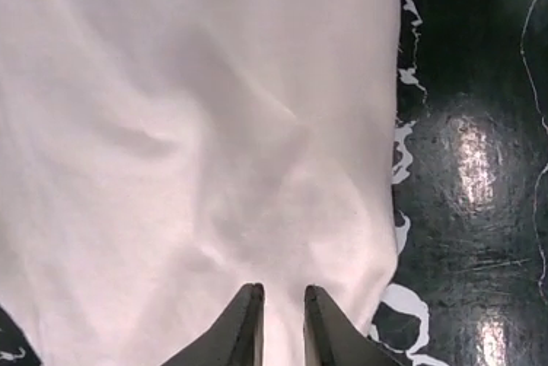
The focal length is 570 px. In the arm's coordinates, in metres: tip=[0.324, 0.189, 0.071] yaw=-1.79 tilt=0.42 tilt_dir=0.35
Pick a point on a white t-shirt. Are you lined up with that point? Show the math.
White t-shirt: at (152, 89)
Spot straight below the gripper: (316, 211)
Error right in the picture ≈ -0.052 m
Error up in the picture ≈ 0.040 m
Picture right, in the arm's axes = (cos(yaw), sin(yaw)) = (cos(-1.79), sin(-1.79)) = (-0.217, -0.976)
Picture up, in the arm's axes = (-sin(yaw), cos(yaw)) = (0.976, -0.217)
Move = error right * picture right + error up * picture up = -0.052 * (-0.217, -0.976) + 0.040 * (0.976, -0.217) = (0.050, 0.042) m
New position = tip + move = (0.324, 0.189) + (0.050, 0.042) = (0.374, 0.231) m
Distance to move = sqrt(0.050^2 + 0.042^2) = 0.065 m
Lined up (within 0.02 m)? 0.065 >= 0.02, so no
